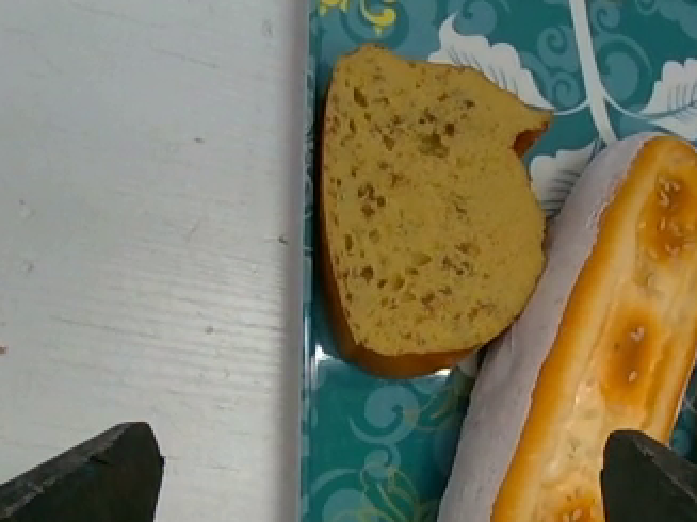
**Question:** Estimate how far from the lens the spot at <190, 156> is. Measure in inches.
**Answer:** 12.4 in

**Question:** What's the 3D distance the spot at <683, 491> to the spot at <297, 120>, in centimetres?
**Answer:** 24.5 cm

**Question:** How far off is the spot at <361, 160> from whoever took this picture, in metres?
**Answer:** 0.302 m

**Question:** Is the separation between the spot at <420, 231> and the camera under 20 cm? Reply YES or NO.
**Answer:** NO

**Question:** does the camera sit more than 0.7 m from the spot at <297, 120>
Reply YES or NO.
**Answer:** NO

